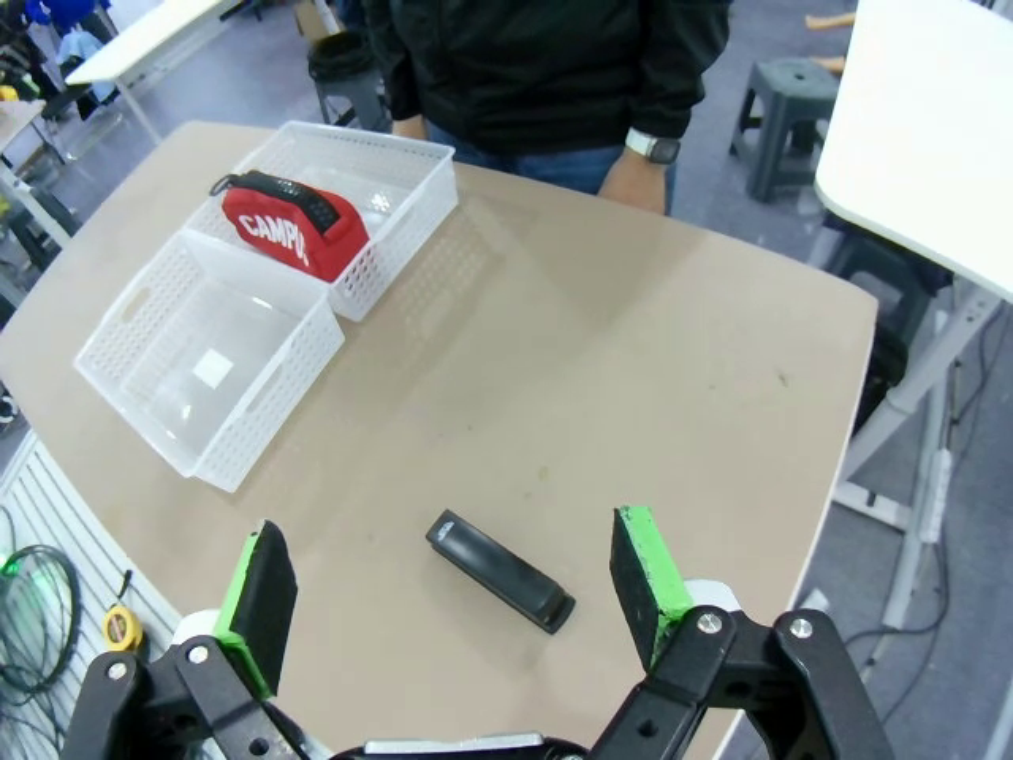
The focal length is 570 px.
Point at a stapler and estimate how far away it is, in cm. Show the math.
Location: (502, 572)
Edge pixels: (433, 523), (566, 618)
Size in pixels = √((566 - 433)² + (618 - 523)²) = 163 px
True size ≈ 11.9 cm
Depth = focal length · true size / size in pixels = 570 · 11.9 / 163 = 41.6 cm
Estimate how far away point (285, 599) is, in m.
0.13
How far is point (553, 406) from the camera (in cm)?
49.1
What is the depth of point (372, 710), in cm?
38.7
